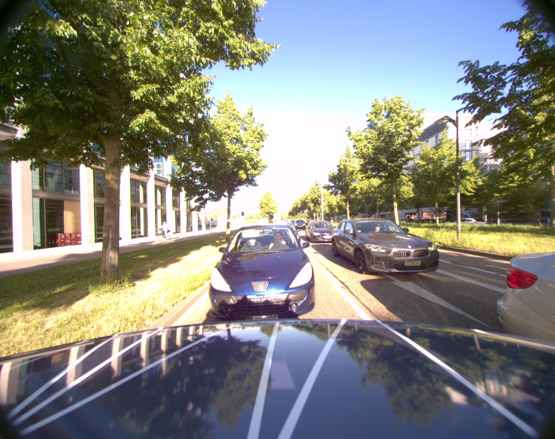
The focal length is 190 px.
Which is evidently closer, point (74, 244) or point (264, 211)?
point (74, 244)

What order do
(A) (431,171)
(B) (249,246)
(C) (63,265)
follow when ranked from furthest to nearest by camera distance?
(A) (431,171)
(C) (63,265)
(B) (249,246)

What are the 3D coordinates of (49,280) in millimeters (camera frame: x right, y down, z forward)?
(-6989, 1783, 5948)

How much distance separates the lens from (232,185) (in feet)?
46.2

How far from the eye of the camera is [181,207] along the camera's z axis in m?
29.7

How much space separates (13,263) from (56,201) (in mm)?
8422

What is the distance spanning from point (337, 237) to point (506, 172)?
20.2m

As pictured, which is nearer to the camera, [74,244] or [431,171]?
[74,244]

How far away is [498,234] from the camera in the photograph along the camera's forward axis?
47.1ft

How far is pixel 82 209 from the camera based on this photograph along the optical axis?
1466 centimetres

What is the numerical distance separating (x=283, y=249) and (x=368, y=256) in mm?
2188

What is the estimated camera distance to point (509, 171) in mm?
16548

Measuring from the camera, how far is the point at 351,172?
2242 cm

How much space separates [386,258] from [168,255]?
9.64 metres

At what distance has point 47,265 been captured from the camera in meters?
8.28

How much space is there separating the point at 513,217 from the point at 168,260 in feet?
212

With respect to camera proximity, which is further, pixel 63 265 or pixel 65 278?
pixel 63 265

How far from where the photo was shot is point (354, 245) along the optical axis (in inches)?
226

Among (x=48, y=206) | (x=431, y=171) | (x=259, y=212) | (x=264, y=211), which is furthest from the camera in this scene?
(x=259, y=212)

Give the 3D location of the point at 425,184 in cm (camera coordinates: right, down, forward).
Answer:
(1812, -457, 2409)

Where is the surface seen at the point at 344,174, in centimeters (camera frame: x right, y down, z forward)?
(784, -558, 2321)

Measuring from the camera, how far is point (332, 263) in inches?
290

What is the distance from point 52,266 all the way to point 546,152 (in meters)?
29.7
